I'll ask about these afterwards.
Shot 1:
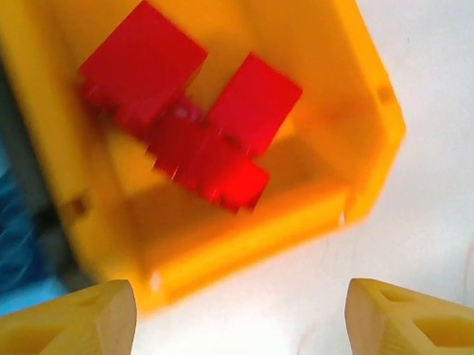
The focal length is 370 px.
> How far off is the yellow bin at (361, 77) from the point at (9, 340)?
Roughly 13.0cm in a straight line.
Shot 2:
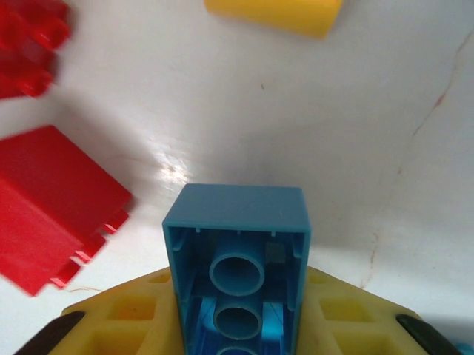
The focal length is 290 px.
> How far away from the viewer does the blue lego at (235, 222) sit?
Estimated at 6.3cm.
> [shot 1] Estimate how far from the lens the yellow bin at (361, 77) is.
It's roughly 13.6cm from the lens.
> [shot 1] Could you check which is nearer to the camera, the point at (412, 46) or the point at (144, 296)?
Going with the point at (144, 296).
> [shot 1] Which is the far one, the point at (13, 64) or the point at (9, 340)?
The point at (13, 64) is the more distant one.
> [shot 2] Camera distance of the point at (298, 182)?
Roughly 9.8cm.
